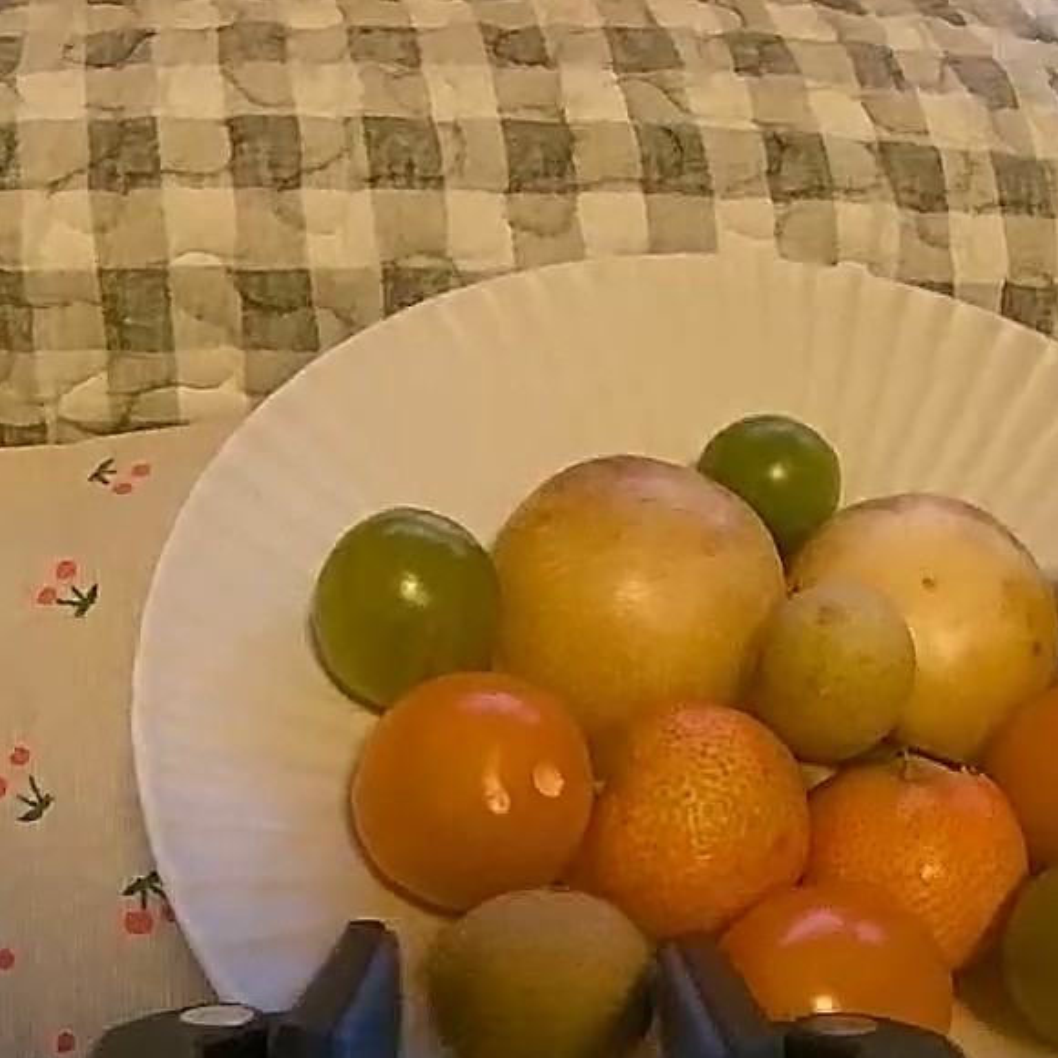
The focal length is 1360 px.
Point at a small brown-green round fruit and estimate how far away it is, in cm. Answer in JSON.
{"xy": [827, 674], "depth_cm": 19.8}
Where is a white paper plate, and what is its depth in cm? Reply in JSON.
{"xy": [473, 393], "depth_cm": 25.3}
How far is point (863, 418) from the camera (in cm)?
26.7
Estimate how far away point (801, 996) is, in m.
0.167
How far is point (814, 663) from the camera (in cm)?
19.8
